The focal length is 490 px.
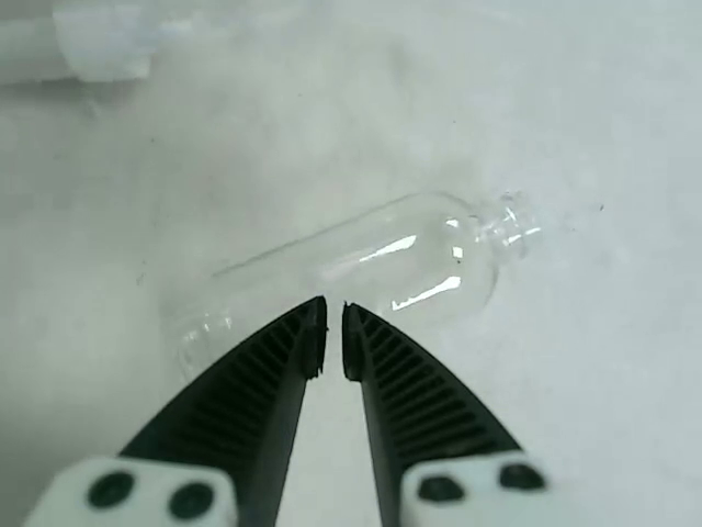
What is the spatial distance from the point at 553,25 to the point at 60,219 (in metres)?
0.188

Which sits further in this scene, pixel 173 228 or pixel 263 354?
pixel 173 228

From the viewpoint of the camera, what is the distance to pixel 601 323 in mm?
200

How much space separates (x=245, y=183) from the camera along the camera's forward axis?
7.00 inches

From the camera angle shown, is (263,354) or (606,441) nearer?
(263,354)

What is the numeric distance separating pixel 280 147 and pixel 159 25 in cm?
5.3

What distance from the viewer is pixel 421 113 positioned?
0.607 ft

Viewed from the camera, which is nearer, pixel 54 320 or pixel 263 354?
pixel 263 354

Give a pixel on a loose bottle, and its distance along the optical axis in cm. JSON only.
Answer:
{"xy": [362, 265], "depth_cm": 18.5}

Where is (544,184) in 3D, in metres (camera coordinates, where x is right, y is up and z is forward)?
(0.072, 0.031, 0.193)

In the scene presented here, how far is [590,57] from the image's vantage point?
18.8 cm

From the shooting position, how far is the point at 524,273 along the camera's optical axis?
0.194m

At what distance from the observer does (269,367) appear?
0.366 feet

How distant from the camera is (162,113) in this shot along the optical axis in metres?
0.168

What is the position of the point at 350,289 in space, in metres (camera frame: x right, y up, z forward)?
(-0.003, -0.010, 0.186)

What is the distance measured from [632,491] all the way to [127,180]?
9.37 inches

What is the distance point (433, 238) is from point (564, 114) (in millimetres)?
69

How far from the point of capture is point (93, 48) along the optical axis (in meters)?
0.155
